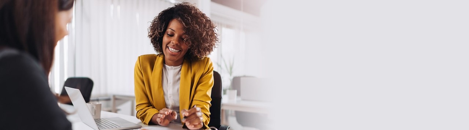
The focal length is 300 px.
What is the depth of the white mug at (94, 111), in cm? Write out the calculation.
Edges: (94, 102), (94, 119)
Physical size ~ 8.3 cm
Size in pixels = 119 - 102 = 17 px
Distance from the camera = focal length * physical size / size in pixels = 300 * 8.3 / 17 = 146.5 cm
